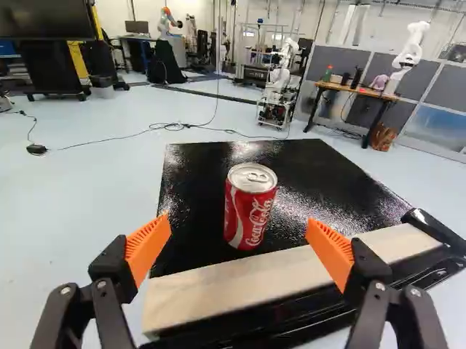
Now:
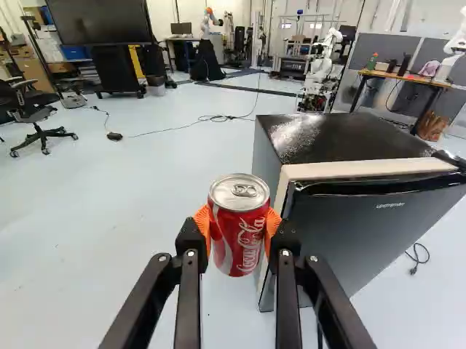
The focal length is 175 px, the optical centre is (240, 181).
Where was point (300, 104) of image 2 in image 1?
[261, 113]
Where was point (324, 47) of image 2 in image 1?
[281, 57]
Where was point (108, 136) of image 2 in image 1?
[29, 149]
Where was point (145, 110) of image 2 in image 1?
[85, 116]
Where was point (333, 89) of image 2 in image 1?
[292, 99]
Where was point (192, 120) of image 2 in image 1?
[142, 128]
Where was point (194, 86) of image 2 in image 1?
[150, 88]
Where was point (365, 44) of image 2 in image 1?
[320, 56]
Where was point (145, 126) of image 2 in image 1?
[80, 135]
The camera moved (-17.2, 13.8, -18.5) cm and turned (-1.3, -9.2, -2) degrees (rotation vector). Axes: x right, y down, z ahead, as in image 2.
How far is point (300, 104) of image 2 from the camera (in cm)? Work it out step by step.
Same point in image 1: (261, 113)
Lens distortion: small
With the camera's turn undone = (261, 113) rotated by (1.3, 9.2, 2) degrees = (293, 107)
Parallax in x = 293 - 300 = -7 px, too small to triangulate
Depth by eye: about 299.9 cm
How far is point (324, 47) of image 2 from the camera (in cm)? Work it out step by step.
Same point in image 1: (281, 57)
Lens distortion: small
With the camera's turn undone = (281, 57) rotated by (1.3, 9.2, 2) degrees = (318, 46)
Parallax in x = 318 - 324 = -6 px, too small to triangulate
Depth by eye: about 238.5 cm
